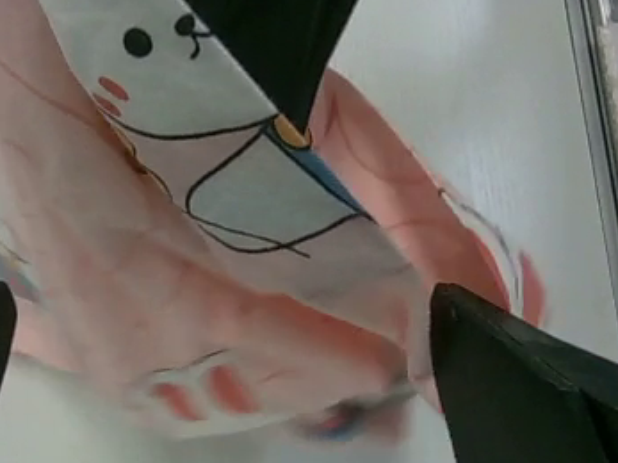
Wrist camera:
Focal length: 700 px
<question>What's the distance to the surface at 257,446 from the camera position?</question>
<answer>17.1 inches, roughly.</answer>
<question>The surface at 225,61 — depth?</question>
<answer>Approximately 4.2 inches.</answer>
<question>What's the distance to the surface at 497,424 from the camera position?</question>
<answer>I'd estimate 4.5 inches.</answer>
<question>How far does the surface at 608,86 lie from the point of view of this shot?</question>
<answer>It's roughly 19.7 inches from the lens.</answer>
